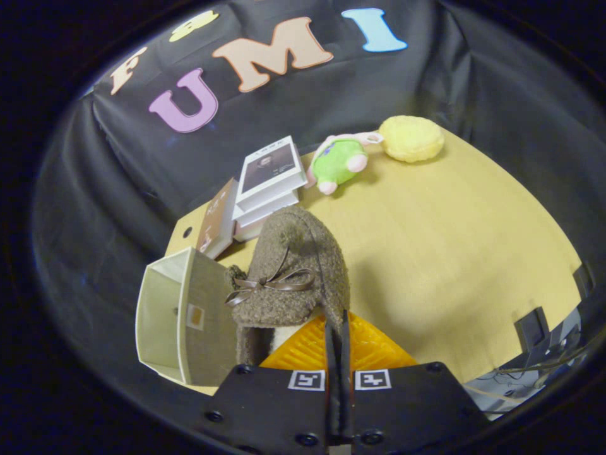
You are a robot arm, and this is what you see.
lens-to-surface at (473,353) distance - 17 centimetres
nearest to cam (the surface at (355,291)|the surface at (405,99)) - the surface at (355,291)
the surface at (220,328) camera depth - 28 centimetres
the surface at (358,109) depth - 65 centimetres
